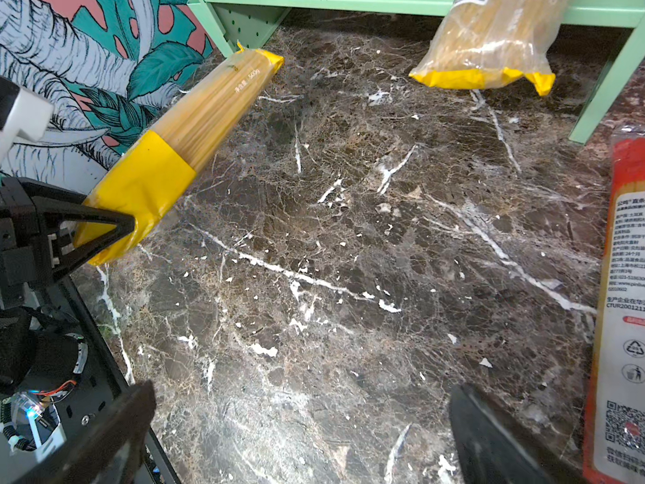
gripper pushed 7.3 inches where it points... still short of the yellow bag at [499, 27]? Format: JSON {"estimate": false}
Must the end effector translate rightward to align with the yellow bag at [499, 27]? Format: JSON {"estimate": true}
